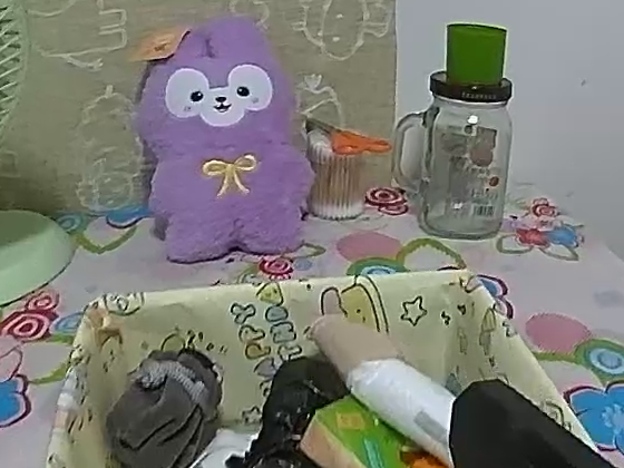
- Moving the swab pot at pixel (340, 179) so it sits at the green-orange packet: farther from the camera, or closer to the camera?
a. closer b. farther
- a
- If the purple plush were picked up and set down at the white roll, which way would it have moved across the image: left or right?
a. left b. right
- b
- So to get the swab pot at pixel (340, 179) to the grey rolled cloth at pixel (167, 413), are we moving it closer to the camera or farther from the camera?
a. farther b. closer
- b
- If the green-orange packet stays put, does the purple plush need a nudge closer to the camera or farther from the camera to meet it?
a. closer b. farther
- a
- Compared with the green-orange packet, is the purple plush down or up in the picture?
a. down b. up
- b
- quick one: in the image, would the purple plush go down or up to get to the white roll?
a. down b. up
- a
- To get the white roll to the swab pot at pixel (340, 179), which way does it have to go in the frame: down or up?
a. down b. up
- b
